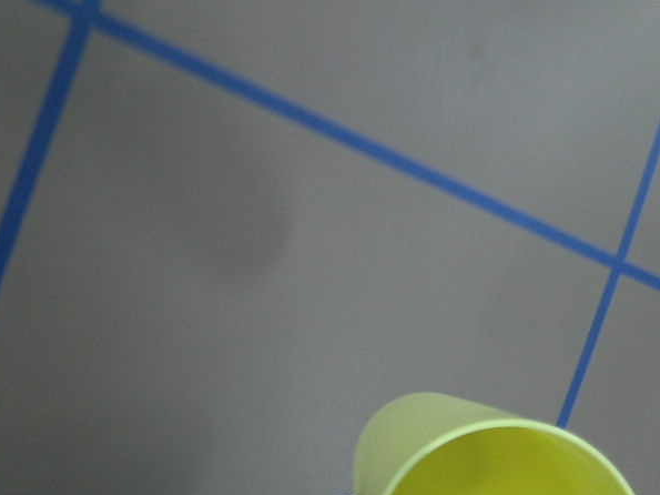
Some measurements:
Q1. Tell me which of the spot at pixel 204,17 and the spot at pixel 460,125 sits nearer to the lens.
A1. the spot at pixel 204,17

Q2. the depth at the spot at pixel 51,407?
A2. 283 mm

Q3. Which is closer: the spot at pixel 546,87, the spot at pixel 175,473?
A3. the spot at pixel 175,473

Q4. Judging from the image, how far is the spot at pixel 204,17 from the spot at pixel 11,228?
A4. 156 mm

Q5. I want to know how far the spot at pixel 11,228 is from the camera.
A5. 271 mm

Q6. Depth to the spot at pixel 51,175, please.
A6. 275 mm

